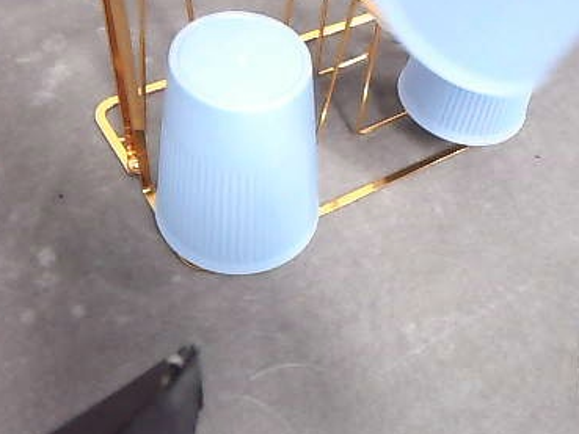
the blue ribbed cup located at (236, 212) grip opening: 6.6 centimetres
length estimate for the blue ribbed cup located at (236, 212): 12.6 centimetres
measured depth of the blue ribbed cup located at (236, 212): 31.9 centimetres
